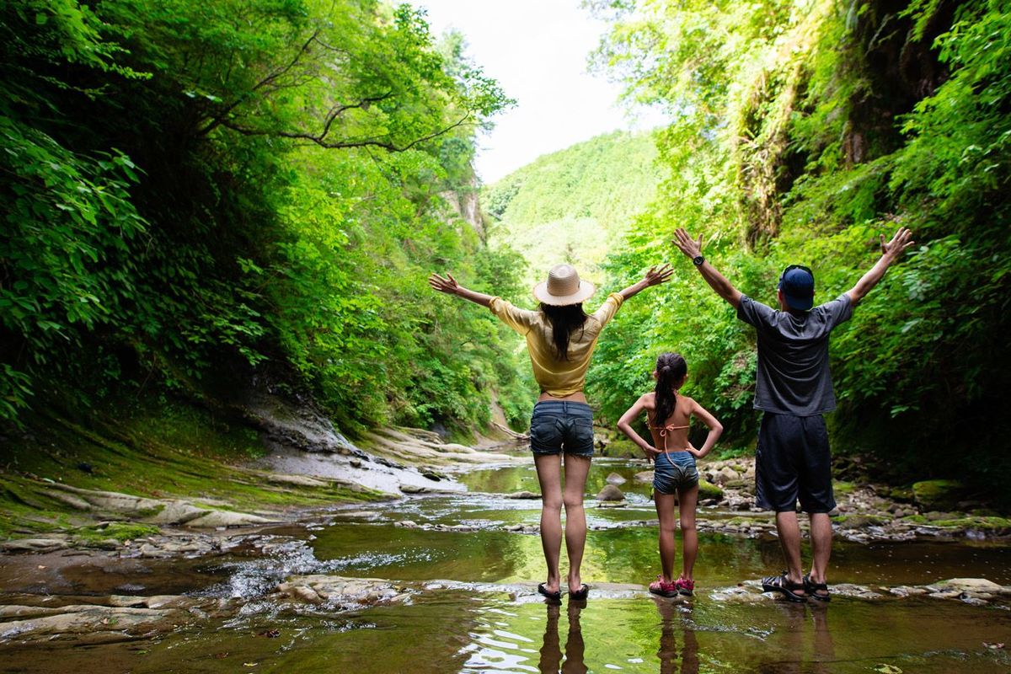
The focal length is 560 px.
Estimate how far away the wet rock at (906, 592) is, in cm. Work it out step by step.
Endpoints: (881, 588), (927, 591)
Physical size ≈ 33.3 cm
Size in pixels = √((927 - 881)² + (591 - 588)²) = 46 px
Distance from the camera = focal length × physical size / size in pixels = 560 × 33.3 / 46 = 405.4 cm
